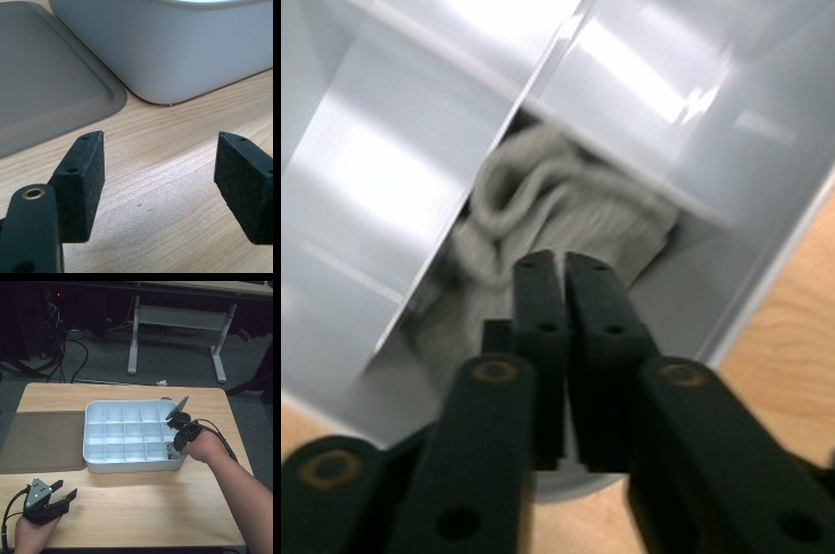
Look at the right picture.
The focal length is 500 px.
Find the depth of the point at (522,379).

0.068 m.

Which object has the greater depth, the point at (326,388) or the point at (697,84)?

The point at (697,84).

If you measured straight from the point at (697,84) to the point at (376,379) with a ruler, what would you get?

0.139 m.

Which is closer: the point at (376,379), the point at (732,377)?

The point at (376,379).

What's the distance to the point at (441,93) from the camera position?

0.163 m.

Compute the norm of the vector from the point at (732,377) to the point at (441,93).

0.145 m.

